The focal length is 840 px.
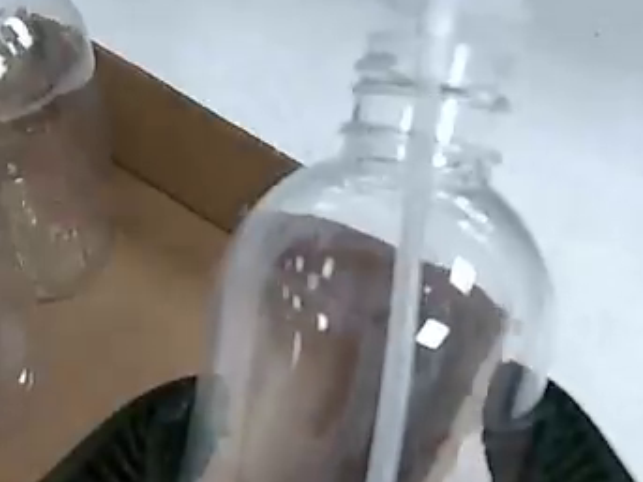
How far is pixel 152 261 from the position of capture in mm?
291

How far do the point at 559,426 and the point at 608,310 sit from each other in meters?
0.191

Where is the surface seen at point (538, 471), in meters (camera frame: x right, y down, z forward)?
(0.028, 0.030, 0.108)

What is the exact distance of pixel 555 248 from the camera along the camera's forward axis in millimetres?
305

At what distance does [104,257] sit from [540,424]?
20.2cm

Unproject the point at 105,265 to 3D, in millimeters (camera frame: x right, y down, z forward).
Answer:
(-73, 8, 288)

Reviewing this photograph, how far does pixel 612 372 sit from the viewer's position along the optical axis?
11.06 inches

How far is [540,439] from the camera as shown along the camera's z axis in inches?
4.47

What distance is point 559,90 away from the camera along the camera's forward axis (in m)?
0.347

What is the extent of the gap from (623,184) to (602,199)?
0.012m

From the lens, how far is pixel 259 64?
330mm

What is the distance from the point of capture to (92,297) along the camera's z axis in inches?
11.10

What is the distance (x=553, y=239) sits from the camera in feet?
1.008

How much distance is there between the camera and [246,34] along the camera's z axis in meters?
0.337

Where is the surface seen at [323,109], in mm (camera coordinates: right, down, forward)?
(1, -49, 324)

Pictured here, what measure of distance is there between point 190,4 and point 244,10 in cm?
2.1
